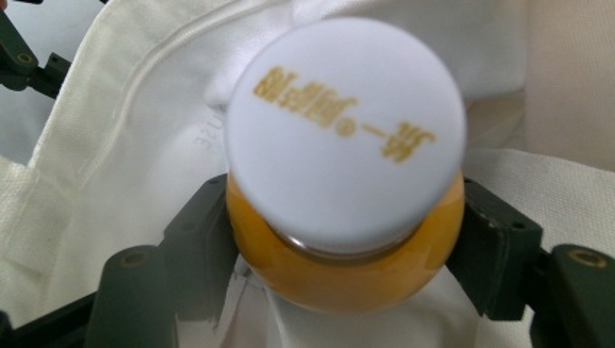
**Question:** From where the camera is, is the point at column 60, row 173 the more distant one compared to the point at column 154, row 76? Reply YES or NO.
**Answer:** NO

**Question:** camera to the point at column 612, row 141 distance pls
Measure in inches.
**Answer:** 4.4

**Question:** Out of the point at column 141, row 174 and the point at column 253, row 329, which one is the farther away?
**Answer:** point at column 141, row 174

**Question:** What distance separates the point at column 60, row 173 from the point at column 253, row 329? Measure in inches.
**Answer:** 3.4

**Question:** How far into the scene is the point at column 540, row 96, counting from the camera? Measure in inches.
**Answer:** 5.1

**Question:** Measure the point at column 612, row 141 to the point at column 141, row 174, straight line. Measure in inches.
**Answer:** 7.5

**Question:** How far away from the viewer does the point at column 58, row 102 sit? Measure in inches.
**Answer:** 3.9

